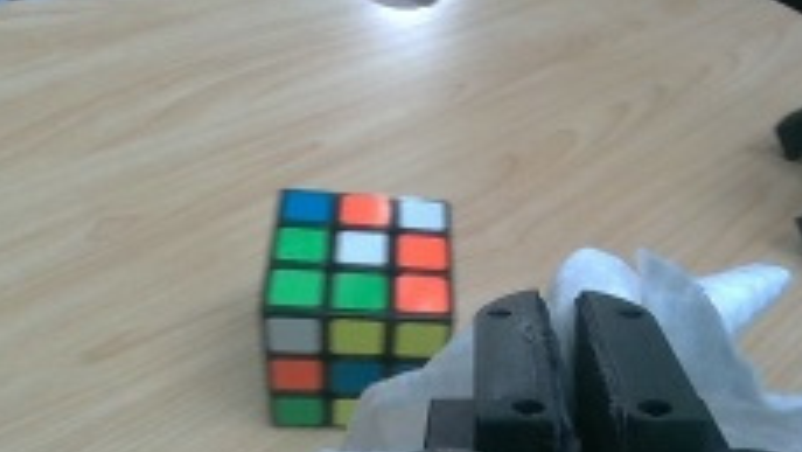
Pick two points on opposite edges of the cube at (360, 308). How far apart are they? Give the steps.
Physical span ≈ 5.4 cm
Edges: (264, 308), (453, 308)
Span in pixels = 453 − 264 = 189 px
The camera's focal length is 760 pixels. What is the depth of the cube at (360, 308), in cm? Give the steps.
Distance = focal length × physical span / span in pixels = 760 × 5.4 / 189 = 21.7 cm
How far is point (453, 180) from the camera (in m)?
0.357
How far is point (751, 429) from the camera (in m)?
0.111
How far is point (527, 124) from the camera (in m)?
0.398
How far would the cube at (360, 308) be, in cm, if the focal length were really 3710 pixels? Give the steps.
Distance = focal length × physical span / span in pixels = 3710 × 5.4 / 189 = 106.0 cm
